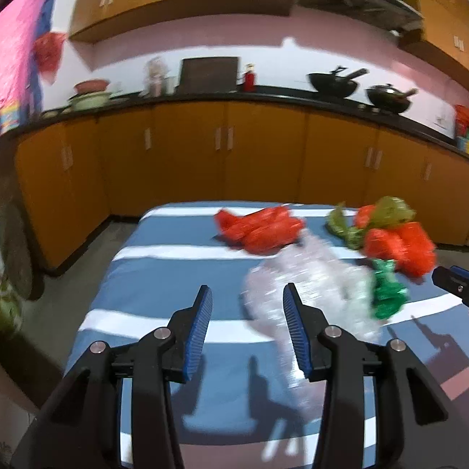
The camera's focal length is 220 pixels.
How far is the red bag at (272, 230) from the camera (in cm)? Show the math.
Physical span: about 12.0 cm
Opposite edges: (220, 234), (304, 228)
Span in the image = sqrt((304 - 220)^2 + (234 - 228)^2) = 84 px
Depth = focal length * physical span / span in the image = 220 * 12.0 / 84 = 31.4 cm
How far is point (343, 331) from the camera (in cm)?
7.3
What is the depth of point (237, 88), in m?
1.26
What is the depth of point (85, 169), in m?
0.93
